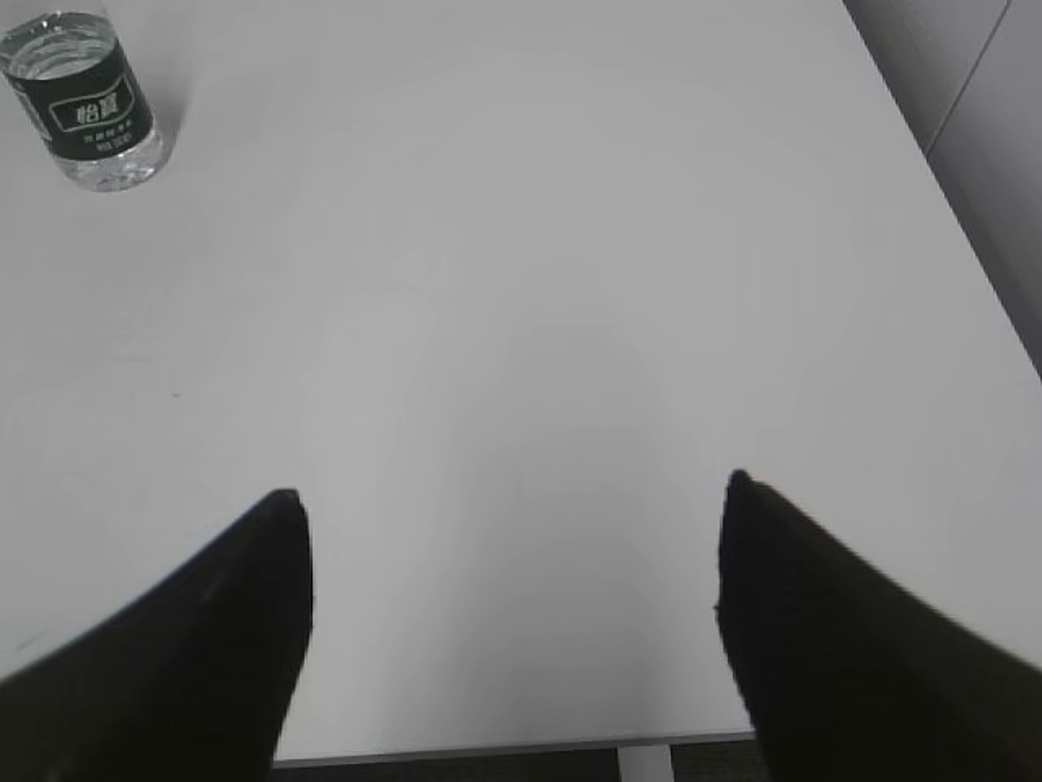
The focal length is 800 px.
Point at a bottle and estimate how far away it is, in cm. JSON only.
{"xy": [85, 101], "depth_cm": 42.8}
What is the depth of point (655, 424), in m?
0.383
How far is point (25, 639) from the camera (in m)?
0.320
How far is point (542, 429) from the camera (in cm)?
38.0
